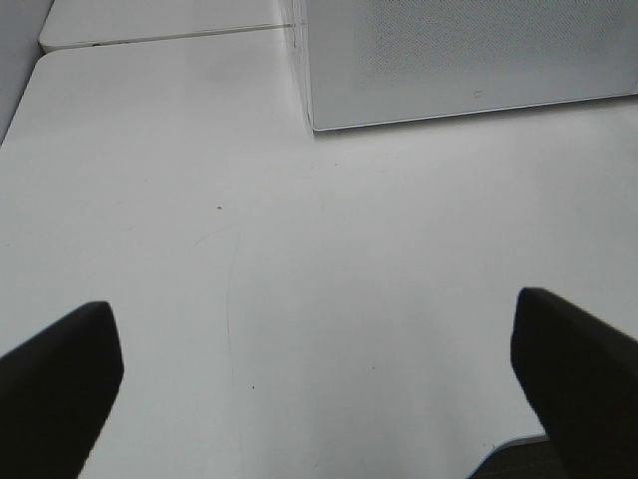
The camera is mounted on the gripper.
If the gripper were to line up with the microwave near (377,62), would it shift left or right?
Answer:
right
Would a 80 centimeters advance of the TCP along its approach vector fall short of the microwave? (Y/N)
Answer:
N.
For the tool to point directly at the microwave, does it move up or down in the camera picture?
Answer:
up
